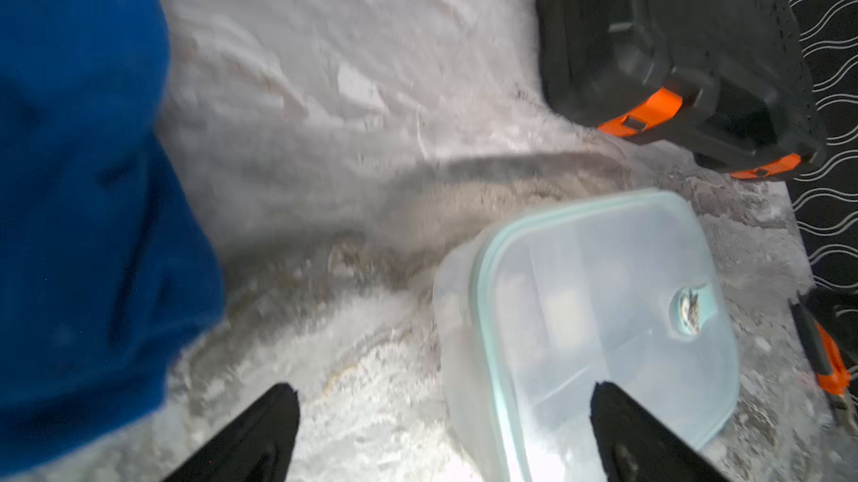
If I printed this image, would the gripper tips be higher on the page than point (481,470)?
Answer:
yes
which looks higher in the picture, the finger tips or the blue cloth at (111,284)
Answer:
the blue cloth at (111,284)
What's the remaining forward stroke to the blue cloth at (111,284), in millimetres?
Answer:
approx. 28 mm
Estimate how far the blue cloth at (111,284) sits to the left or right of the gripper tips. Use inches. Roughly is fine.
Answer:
left: 5 in
